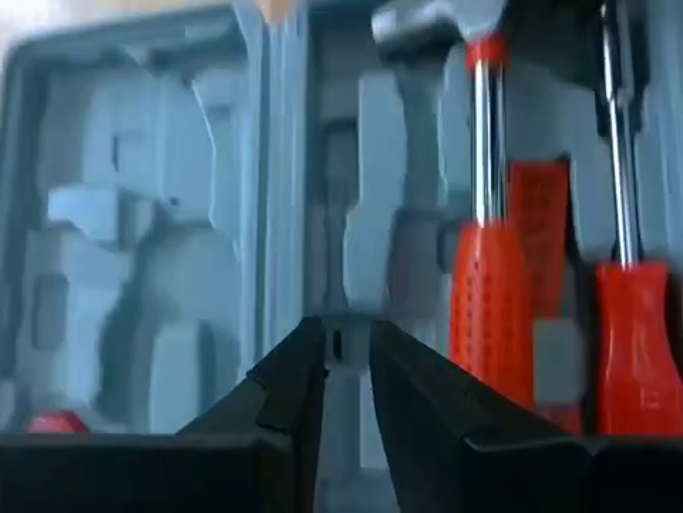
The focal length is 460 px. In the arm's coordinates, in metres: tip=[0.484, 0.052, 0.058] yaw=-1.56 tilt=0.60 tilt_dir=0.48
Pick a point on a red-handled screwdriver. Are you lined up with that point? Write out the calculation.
Red-handled screwdriver: at (636, 308)
Where the gripper would land, going straight down: (375, 341)
Error right in the picture ≈ 0.075 m
Error up in the picture ≈ 0.008 m
Picture right, in the arm's axes = (cos(yaw), sin(yaw)) = (cos(-1.56), sin(-1.56)) = (0.011, -1.000)
Picture up, in the arm's axes = (-sin(yaw), cos(yaw)) = (1.000, 0.011)
Move = error right × picture right + error up × picture up = 0.075 × (0.011, -1.000) + 0.008 × (1.000, 0.011) = (0.009, -0.075) m
Target = tip + move = (0.484, 0.052) + (0.009, -0.075) = (0.493, -0.023) m
Distance to move = √(0.009² + (-0.075)²) = 0.076 m
Lined up (within 0.02 m)? 0.076 ≥ 0.02, so no
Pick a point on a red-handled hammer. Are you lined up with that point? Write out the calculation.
Red-handled hammer: at (487, 271)
Where the gripper would land, going straight down: (375, 341)
Error right in the picture ≈ 0.035 m
Error up in the picture ≈ 0.020 m
Picture right, in the arm's axes = (cos(yaw), sin(yaw)) = (cos(-1.56), sin(-1.56)) = (0.011, -1.000)
Picture up, in the arm's axes = (-sin(yaw), cos(yaw)) = (1.000, 0.011)
Move = error right × picture right + error up × picture up = 0.035 × (0.011, -1.000) + 0.020 × (1.000, 0.011) = (0.020, -0.035) m
Target = tip + move = (0.484, 0.052) + (0.020, -0.035) = (0.504, 0.017) m
Distance to move = √(0.020² + (-0.035)²) = 0.040 m
Lined up (within 0.02 m)? 0.040 ≥ 0.02, so no
